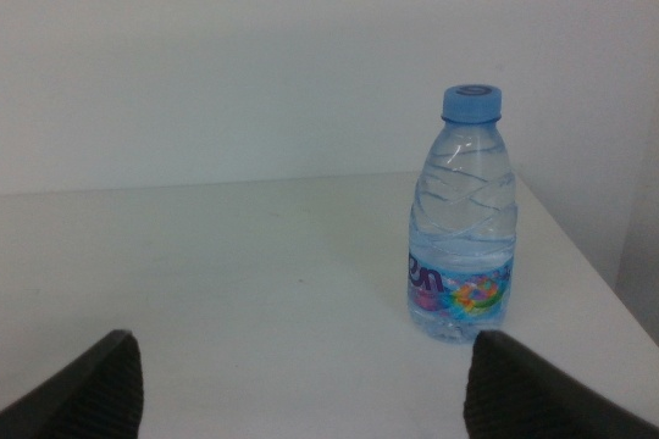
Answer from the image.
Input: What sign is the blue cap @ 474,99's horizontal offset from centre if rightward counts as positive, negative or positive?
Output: positive
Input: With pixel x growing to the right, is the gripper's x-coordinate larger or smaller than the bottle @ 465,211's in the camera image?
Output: smaller
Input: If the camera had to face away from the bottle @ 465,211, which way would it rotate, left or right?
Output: left
